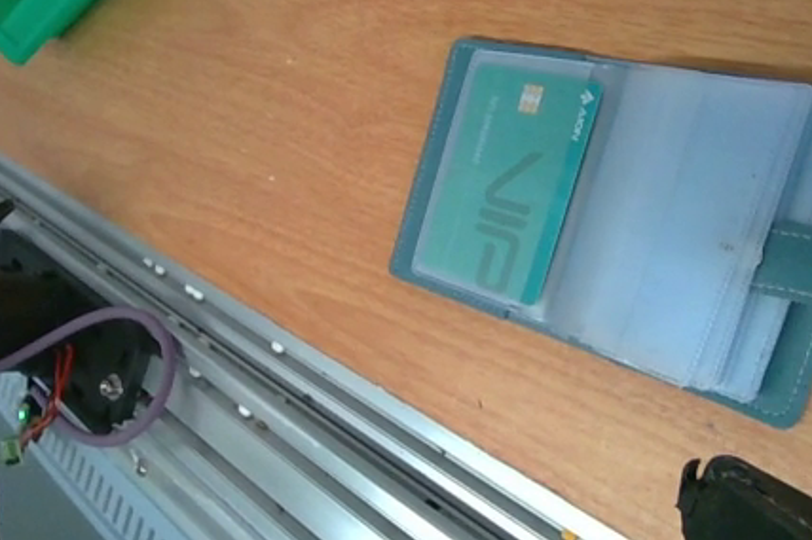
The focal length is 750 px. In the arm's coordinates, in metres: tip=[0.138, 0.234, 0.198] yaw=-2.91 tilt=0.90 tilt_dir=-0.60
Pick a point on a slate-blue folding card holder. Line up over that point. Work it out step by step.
Slate-blue folding card holder: at (699, 237)
Where the gripper would land: (720, 413)
Error right in the picture ≈ 0.003 m
Error up in the picture ≈ 0.054 m
Picture right, in the arm's axes = (cos(yaw), sin(yaw)) = (cos(-2.91), sin(-2.91)) = (-0.973, -0.230)
Picture up, in the arm's axes = (-sin(yaw), cos(yaw)) = (0.230, -0.973)
Move = error right * picture right + error up * picture up = 0.003 * (-0.973, -0.230) + 0.054 * (0.230, -0.973) = (0.010, -0.053) m
Target = tip + move = (0.138, 0.234) + (0.010, -0.053) = (0.148, 0.181) m
Length of the move = sqrt(0.010^2 + (-0.053)^2) = 0.054 m
Lined up already (within 0.02 m)? 0.054 >= 0.02, so no
